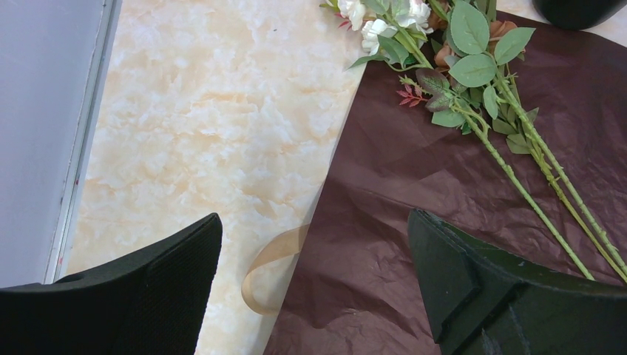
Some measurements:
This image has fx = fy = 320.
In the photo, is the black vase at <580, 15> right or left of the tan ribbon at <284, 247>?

right

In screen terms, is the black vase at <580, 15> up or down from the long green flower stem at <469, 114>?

up

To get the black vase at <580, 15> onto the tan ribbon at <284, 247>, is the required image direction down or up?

down

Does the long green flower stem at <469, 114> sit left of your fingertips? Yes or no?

no

